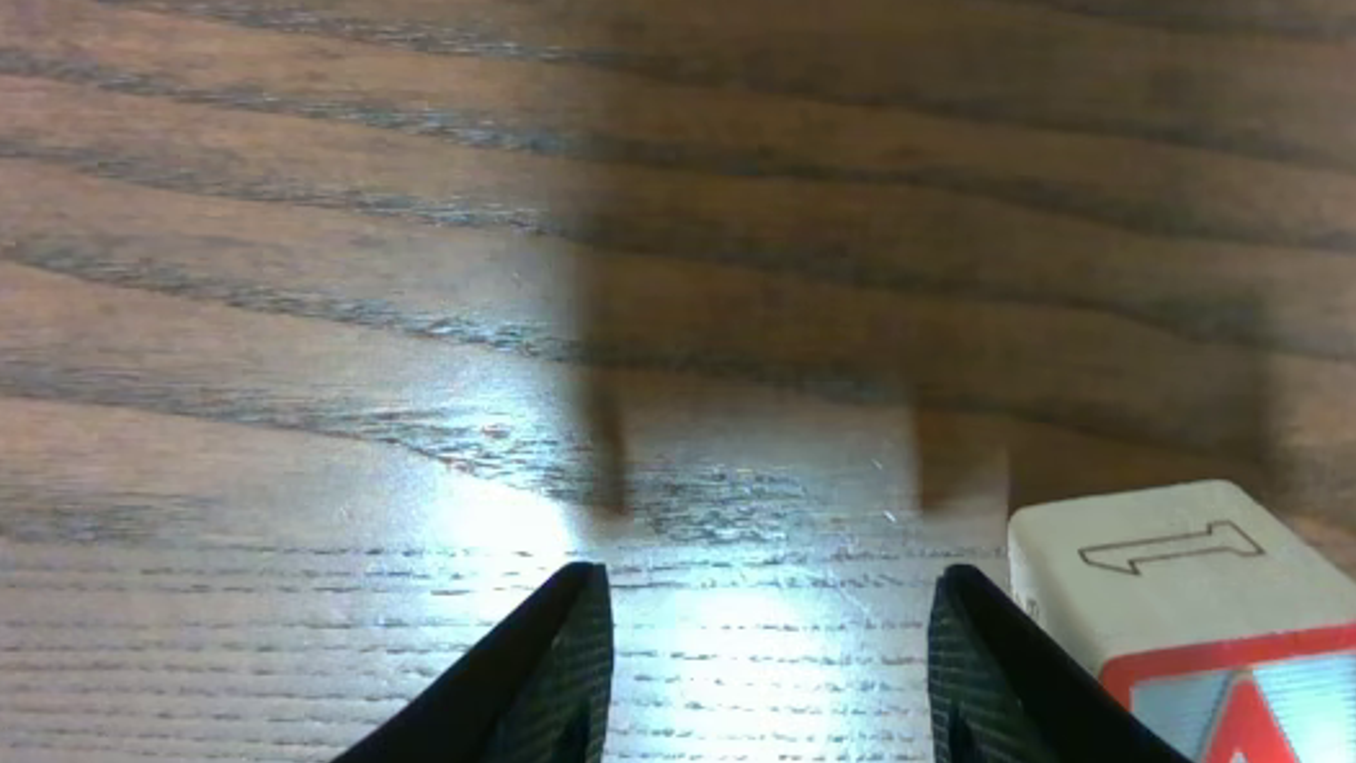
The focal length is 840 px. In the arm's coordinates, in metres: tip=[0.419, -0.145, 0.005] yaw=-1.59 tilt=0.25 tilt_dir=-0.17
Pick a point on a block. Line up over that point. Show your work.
Block: pixel (1241, 645)
Going straight down, the gripper lands at: (752, 547)
Offset right in the image: about 0.046 m
Offset up in the image: about 0.005 m, after correcting for the viewing angle (in raw pixels, the point is below the landing spot)
Image right, in the arm's axes = (cos(yaw), sin(yaw)) = (cos(-1.59), sin(-1.59)) = (-0.019, -1.000)
Image up, in the arm's axes = (-sin(yaw), cos(yaw)) = (1.000, -0.019)
Move = offset right * image right + offset up * image up = 0.046 * (-0.019, -1.000) + 0.005 * (1.000, -0.019) = (0.004, -0.046) m
New position = tip + move = (0.419, -0.145) + (0.004, -0.046) = (0.423, -0.191) m
Length of the move = sqrt(0.004^2 + (-0.046)^2) = 0.046 m
Lined up already (within 0.02 m)? 0.046 >= 0.02, so no
